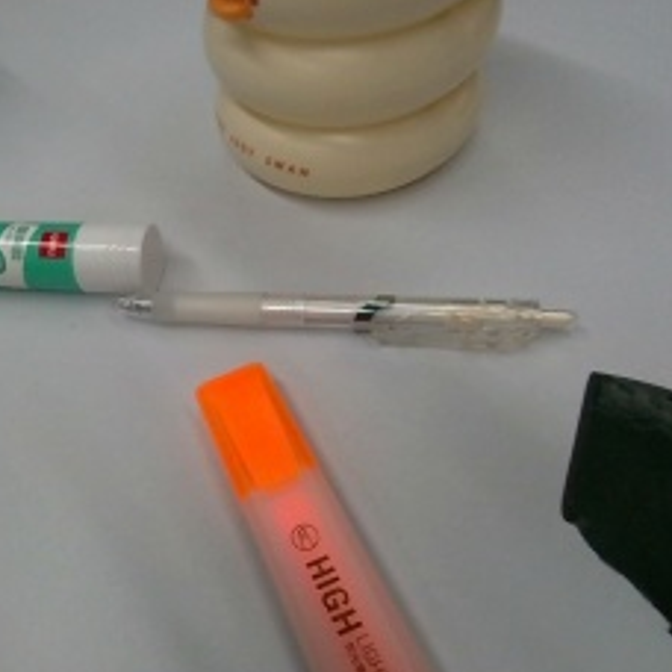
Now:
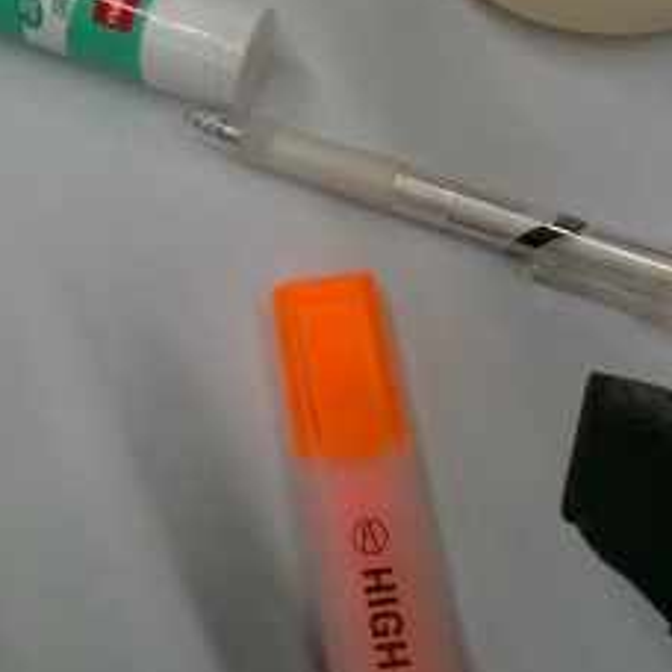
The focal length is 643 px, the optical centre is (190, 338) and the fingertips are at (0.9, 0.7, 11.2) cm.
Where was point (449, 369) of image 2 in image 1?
[340, 418]
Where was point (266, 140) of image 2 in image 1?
[170, 302]
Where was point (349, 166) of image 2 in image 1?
[229, 304]
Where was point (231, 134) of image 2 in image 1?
[145, 305]
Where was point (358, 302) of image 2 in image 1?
[254, 381]
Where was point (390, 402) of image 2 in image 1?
[295, 441]
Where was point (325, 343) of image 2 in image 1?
[237, 413]
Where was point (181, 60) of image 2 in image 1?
[101, 267]
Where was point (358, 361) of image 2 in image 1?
[264, 418]
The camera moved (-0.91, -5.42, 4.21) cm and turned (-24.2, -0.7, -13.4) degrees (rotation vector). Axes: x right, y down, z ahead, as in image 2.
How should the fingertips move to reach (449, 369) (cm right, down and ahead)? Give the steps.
In image 1: (340, 418)
Lens distortion: small
With the camera's turn undone = (340, 418) rotated by (24.2, 0.7, 13.4) degrees = (362, 178)
Shift in y = 178 − 369 = -191 px
Pixels from centre = 178 − 338 = -160 px
Depth = (focal length × move down − pixels from centre × move ahead) ÷ shift = (643 × (-5.42) − (-160) × 4.21) ÷ (-191) = (-3485.06 − (-673.6)) ÷ (-191) = -2811.46 ÷ (-191) = 14.7 cm
Right of the camera = (x − centre x) × depth ÷ focal length = (449 − 190) × 14.7 ÷ 643 = 5.9 cm
Down from the camera = (y − centre y) × depth ÷ focal length = (369 − 338) × 14.7 ÷ 643 = 0.7 cm
From the fingertips = (right, down, depth) − fingertips = (5.9, 0.7, 14.7) − (0.9, 0.7, 11.2) = (5.0, 0.0, 3.5) cm
Between the fingers? no
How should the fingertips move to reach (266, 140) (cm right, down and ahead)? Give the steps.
In image 1: (170, 302)
Lens distortion: small
With the camera's turn undone = (170, 302) rotated by (24.2, 0.7, 13.4) degrees = (221, 4)
Shift in y = 4 − 140 = -136 px
Pixels from centre = 4 − 338 = -334 px
Depth = (focal length × move down − pixels from centre × move ahead) ÷ shift = (643 × (-5.42) − (-334) × 4.21) ÷ (-136) = (-3485.06 − (-1406.14)) ÷ (-136) = -2078.92 ÷ (-136) = 15.3 cm
Right of the camera = (x − centre x) × depth ÷ focal length = (266 − 190) × 15.3 ÷ 643 = 1.8 cm
Down from the camera = (y − centre y) × depth ÷ focal length = (140 − 338) × 15.3 ÷ 643 = -4.7 cm
From the fingertips = (right, down, depth) − fingertips = (1.8, -4.7, 15.3) − (0.9, 0.7, 11.2) = (0.9, -5.4, 4.1) cm
Between the fingers? no
